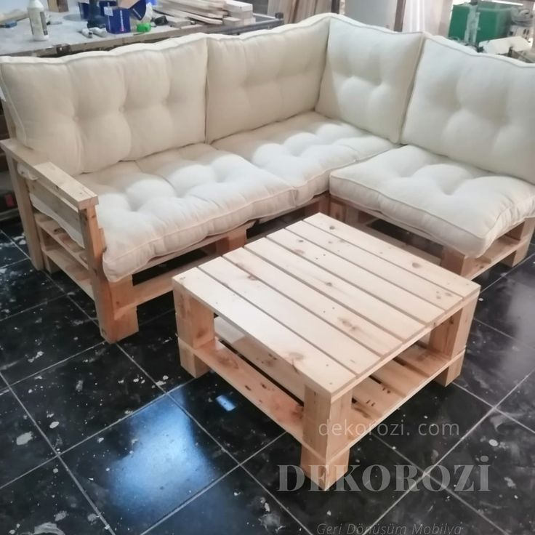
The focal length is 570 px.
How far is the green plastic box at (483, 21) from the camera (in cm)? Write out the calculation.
Edges: (449, 23), (511, 23)
Real span ≈ 30.5 cm
Span in the image = 511 - 449 = 62 px
Depth = focal length · real span / span in the image = 570 · 30.5 / 62 = 280.4 cm
